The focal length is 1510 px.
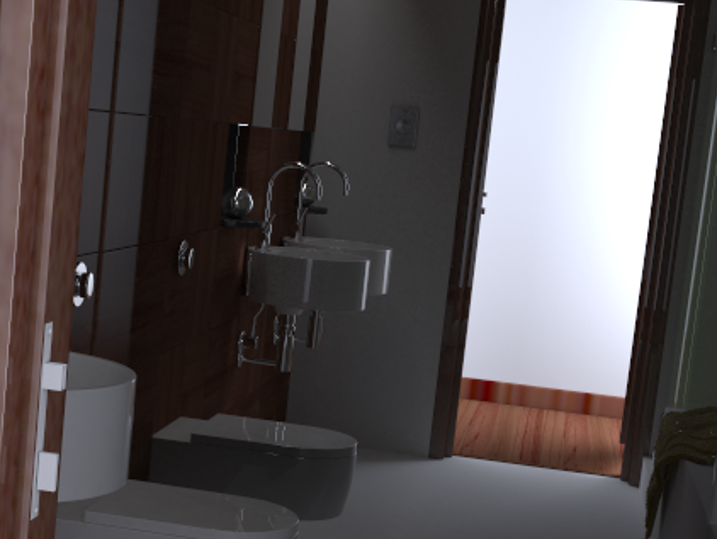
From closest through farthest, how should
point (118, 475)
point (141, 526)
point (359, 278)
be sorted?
point (118, 475) < point (141, 526) < point (359, 278)

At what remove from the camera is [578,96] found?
354cm

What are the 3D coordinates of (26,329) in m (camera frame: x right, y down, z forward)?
(-0.22, 0.04, 1.00)

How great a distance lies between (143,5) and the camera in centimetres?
352

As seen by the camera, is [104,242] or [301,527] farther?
[301,527]

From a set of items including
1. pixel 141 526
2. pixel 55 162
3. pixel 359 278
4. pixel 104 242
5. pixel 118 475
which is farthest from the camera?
pixel 359 278

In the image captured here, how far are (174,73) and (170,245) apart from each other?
417 millimetres

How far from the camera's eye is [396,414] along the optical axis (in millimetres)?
3654

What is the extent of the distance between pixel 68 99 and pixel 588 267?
8.76 ft

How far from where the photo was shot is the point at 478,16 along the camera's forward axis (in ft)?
11.7

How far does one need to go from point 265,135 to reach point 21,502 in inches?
106

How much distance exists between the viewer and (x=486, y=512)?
364 centimetres

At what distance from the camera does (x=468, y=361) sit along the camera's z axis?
362 centimetres

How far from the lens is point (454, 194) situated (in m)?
3.60

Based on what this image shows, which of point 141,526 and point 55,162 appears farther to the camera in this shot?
point 141,526

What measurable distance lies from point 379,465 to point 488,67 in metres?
0.98

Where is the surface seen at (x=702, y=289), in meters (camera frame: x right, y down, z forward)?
(0.79, 0.05, 3.54)

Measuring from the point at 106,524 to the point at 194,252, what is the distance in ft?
2.70

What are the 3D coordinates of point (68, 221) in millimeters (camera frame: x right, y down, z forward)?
(-199, -33, 1027)

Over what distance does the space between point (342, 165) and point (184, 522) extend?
3.23ft

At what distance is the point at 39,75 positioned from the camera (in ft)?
3.19

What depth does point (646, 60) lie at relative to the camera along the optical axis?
3516 millimetres

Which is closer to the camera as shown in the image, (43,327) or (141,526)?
(43,327)
